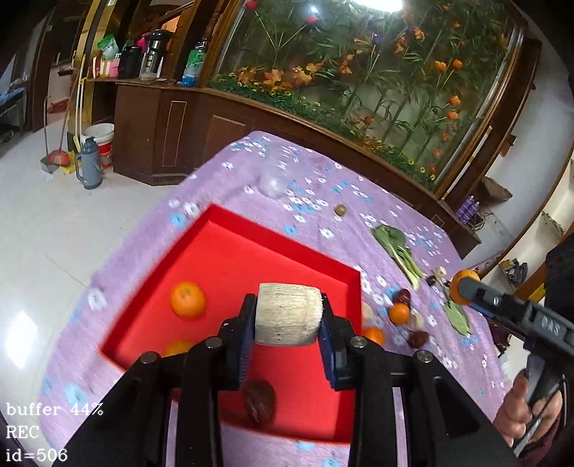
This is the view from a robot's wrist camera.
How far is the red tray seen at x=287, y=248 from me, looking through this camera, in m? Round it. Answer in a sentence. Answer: Seen from the camera, the red tray seen at x=287, y=248 lies at a depth of 0.31 m.
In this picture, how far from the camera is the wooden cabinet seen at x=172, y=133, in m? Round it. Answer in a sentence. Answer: The z-distance from the camera to the wooden cabinet seen at x=172, y=133 is 1.17 m.
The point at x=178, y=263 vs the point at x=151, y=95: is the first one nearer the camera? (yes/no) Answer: Yes
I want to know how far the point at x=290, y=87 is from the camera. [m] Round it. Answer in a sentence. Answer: The depth of the point at x=290, y=87 is 1.07 m.
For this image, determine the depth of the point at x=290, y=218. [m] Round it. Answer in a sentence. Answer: The z-distance from the camera to the point at x=290, y=218 is 0.39 m.
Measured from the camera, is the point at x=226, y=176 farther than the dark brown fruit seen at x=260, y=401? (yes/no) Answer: Yes
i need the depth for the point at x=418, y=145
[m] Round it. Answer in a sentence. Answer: The estimated depth of the point at x=418, y=145 from the camera is 1.22 m.
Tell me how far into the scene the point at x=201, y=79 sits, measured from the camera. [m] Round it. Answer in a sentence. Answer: The point at x=201, y=79 lies at roughly 1.01 m from the camera.
